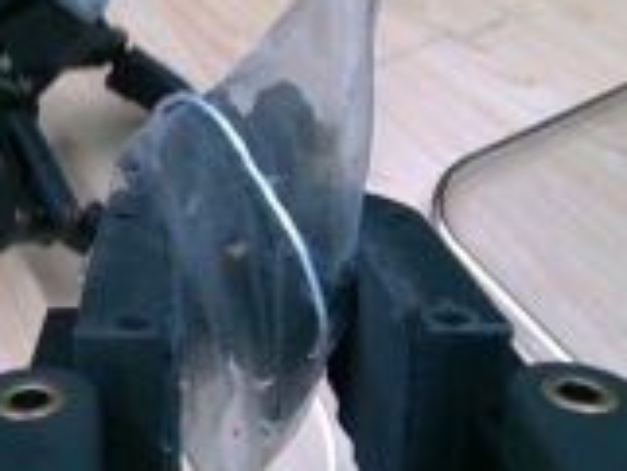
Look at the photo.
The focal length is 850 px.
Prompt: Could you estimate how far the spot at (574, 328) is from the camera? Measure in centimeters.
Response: 32

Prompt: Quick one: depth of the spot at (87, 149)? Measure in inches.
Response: 15

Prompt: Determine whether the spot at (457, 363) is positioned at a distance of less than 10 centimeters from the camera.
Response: yes

